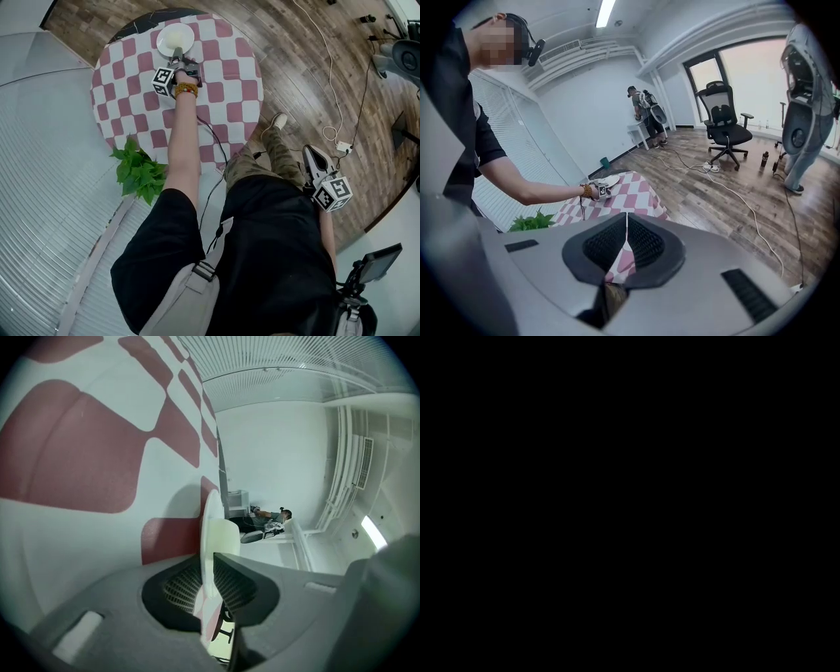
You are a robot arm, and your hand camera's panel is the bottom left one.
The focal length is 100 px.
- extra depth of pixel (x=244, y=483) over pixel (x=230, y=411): 0.80m
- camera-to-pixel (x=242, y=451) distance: 1.85m
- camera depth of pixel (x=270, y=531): 1.65m
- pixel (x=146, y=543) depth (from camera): 0.06m
